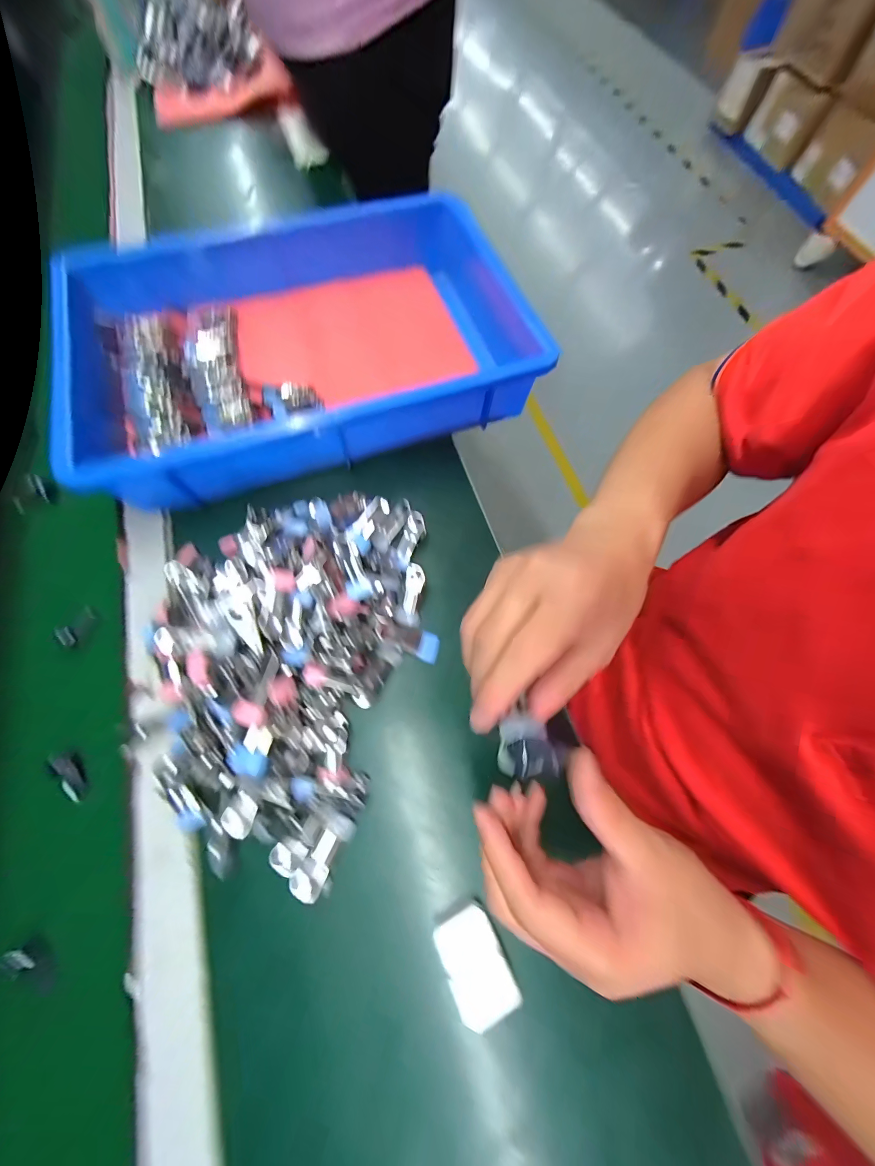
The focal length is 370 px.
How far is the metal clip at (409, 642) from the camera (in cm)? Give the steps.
Opposite edges: (382, 627), (438, 653)
Real size ≈ 5.3 cm
Apparent size = √((438 − 382)² + (653 − 627)²) = 62 px
Depth = focal length × real size / apparent size = 370 × 5.3 / 62 = 31.6 cm
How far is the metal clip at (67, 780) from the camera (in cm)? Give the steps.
Opposite edges: (59, 753), (80, 801)
Real size ≈ 4.0 cm
Apparent size = √((80 − 59)² + (801 − 753)²) = 52 px
Depth = focal length × real size / apparent size = 370 × 4.0 / 52 = 28.5 cm
